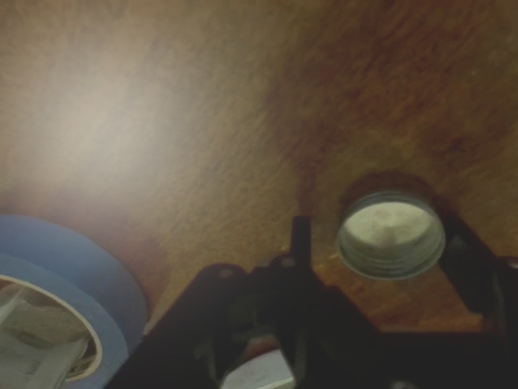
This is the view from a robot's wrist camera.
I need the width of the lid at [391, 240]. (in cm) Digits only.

4.4

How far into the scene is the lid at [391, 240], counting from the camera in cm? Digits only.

17.0

